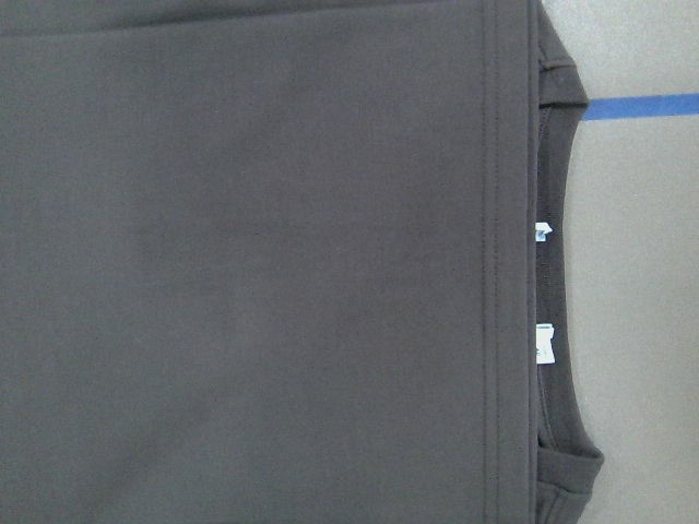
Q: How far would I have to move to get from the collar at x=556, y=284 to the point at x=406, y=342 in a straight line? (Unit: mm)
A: 78 millimeters
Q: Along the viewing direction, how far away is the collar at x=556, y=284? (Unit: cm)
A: 25 centimeters
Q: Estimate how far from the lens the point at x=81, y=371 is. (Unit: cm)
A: 28 centimeters
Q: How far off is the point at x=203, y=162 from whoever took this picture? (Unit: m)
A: 0.27 meters
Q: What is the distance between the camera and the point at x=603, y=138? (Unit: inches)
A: 10 inches
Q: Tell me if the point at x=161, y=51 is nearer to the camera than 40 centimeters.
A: yes
